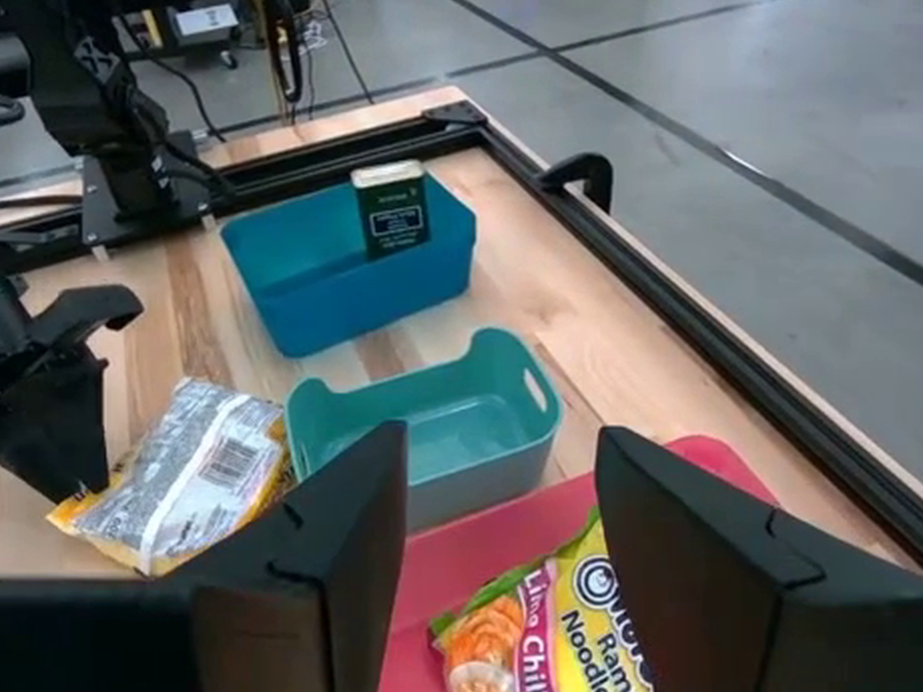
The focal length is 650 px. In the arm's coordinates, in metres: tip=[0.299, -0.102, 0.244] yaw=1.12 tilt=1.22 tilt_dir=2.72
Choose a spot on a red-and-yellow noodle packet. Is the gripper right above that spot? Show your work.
Red-and-yellow noodle packet: pixel (534, 640)
Going straight down, the gripper lands: below the image
Gap right in the image ≈ 0.013 m
Gap up in the image ≈ 0.058 m
Image right, in the arm's axes = (cos(yaw), sin(yaw)) = (cos(1.12), sin(1.12)) = (0.436, 0.900)
Image up, in the arm's axes = (-sin(yaw), cos(yaw)) = (-0.900, 0.436)
Move = gap right × image right + gap up × image up = 0.013 × (0.436, 0.900) + 0.058 × (-0.900, 0.436) = (-0.047, 0.037) m
Goal = tip + move = (0.299, -0.102) + (-0.047, 0.037) = (0.252, -0.065) m
Distance to move = √((-0.047)² + 0.037²) = 0.060 m
Lined up (within 0.02 m)? 0.060 ≥ 0.02, so no
